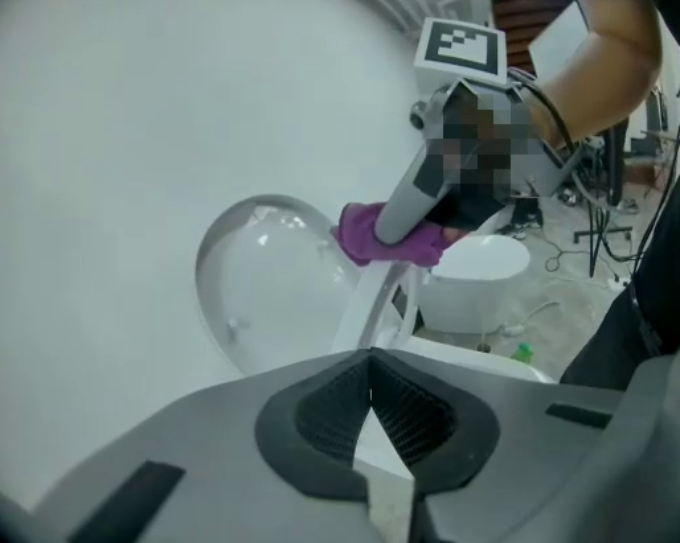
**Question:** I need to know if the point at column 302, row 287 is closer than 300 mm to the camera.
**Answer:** Nope

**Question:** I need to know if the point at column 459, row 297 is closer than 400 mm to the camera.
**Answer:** Nope

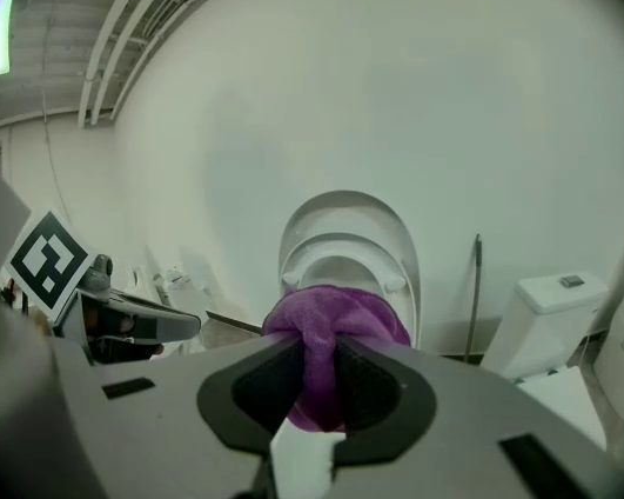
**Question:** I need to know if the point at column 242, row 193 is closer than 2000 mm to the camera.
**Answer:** Yep

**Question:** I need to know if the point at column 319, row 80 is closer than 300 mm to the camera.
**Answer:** Nope

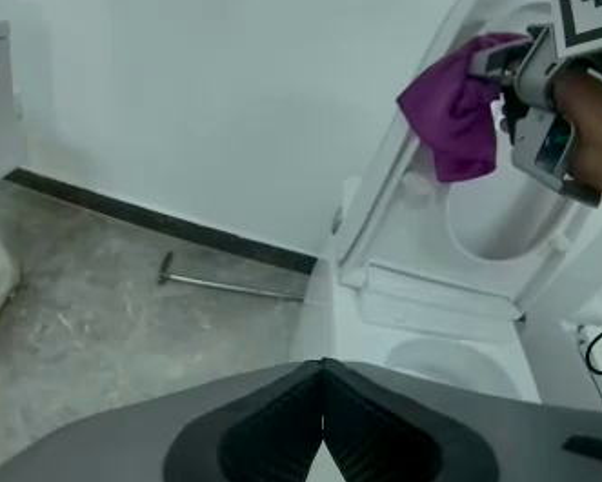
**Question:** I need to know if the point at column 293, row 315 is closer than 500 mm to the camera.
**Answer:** Nope

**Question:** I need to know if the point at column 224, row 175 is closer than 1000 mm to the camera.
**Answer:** Yep

